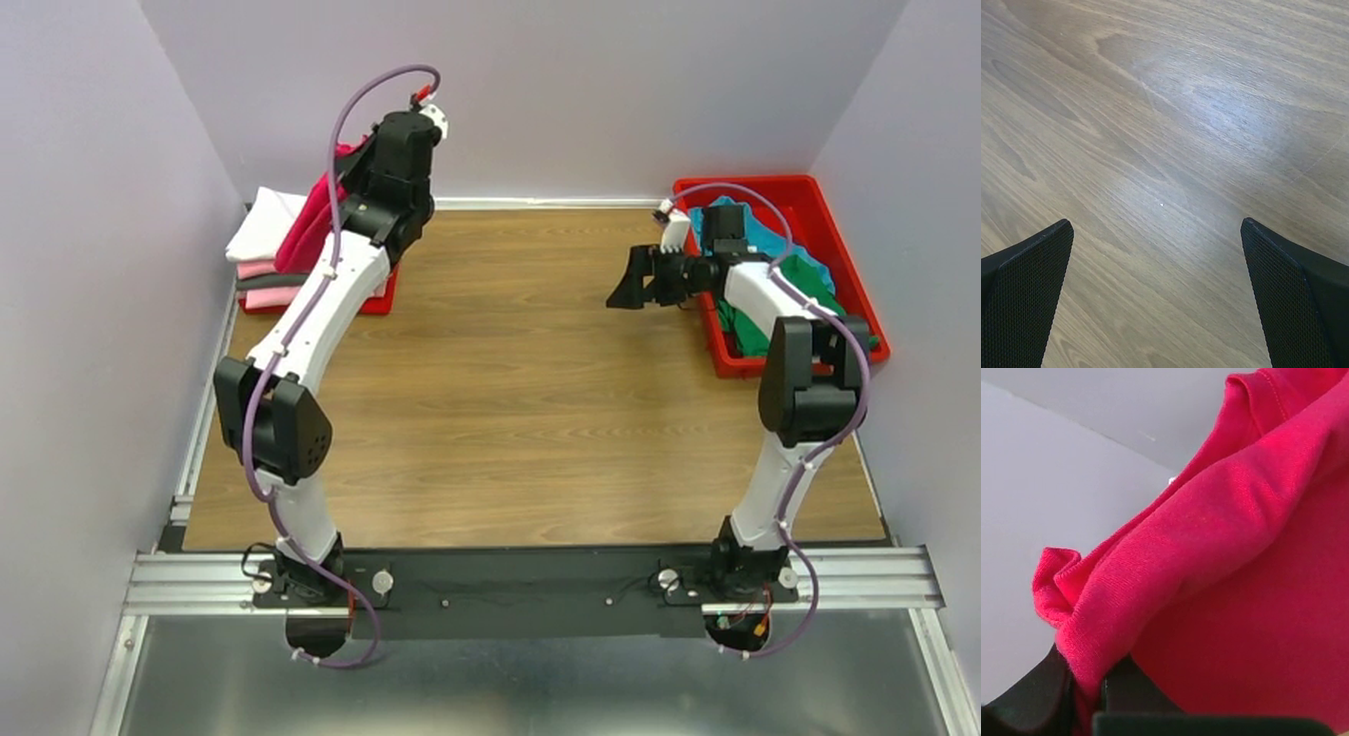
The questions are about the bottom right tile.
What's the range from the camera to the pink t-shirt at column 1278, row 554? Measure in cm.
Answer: About 16.5 cm.
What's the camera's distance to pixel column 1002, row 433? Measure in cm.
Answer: That's 47.9 cm.
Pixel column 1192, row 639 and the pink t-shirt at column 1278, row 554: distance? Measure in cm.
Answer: Approximately 5.0 cm.
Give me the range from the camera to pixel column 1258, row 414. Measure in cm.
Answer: Looks like 19.0 cm.
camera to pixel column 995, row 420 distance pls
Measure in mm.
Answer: Its depth is about 474 mm.
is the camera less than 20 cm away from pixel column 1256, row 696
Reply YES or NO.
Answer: YES
